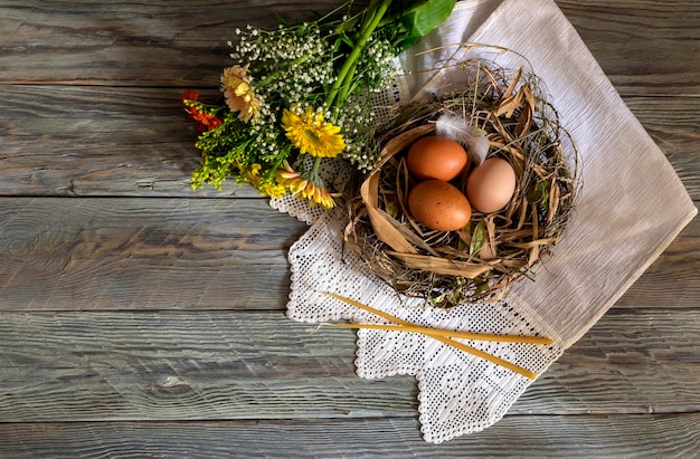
range to the yellow gerbera seen at (x=312, y=132)	88.6cm
dist the white feather seen at (x=464, y=135) to the orange flower seen at (x=239, y=93)	21.2cm
distance camera to the brown egg seen at (x=440, y=206)	88.5cm
